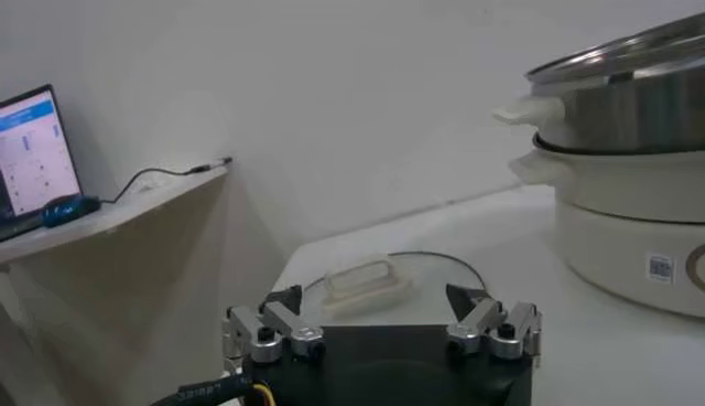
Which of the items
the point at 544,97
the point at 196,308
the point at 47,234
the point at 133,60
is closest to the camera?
the point at 544,97

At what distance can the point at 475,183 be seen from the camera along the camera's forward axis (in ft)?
2.325

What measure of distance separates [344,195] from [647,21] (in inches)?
23.42

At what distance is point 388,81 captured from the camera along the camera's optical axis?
0.663m

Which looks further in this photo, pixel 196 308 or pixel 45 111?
pixel 196 308

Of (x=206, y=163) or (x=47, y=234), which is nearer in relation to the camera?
(x=47, y=234)

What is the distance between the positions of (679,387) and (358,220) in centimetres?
55.9

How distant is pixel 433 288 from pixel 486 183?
0.330 meters

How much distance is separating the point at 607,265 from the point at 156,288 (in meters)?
0.878

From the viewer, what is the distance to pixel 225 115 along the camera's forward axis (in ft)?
2.333

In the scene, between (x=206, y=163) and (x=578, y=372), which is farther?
(x=206, y=163)

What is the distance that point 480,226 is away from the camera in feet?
1.922

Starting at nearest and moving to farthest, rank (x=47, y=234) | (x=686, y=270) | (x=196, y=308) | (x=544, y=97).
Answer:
(x=686, y=270) → (x=544, y=97) → (x=47, y=234) → (x=196, y=308)

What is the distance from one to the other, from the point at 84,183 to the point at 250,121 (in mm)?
414

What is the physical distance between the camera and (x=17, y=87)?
0.736 m

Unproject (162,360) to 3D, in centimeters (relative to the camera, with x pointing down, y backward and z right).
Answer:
(38.6, -90.3, -48.8)

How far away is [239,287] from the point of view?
82.7cm

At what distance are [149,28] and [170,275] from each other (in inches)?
20.39

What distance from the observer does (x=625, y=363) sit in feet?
0.910

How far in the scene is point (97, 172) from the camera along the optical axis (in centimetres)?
77.6

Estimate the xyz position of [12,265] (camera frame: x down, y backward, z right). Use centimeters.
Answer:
(14.0, -85.3, -81.7)

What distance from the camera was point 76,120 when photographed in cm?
74.5

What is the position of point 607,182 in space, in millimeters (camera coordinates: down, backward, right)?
(-20, -295, 207)
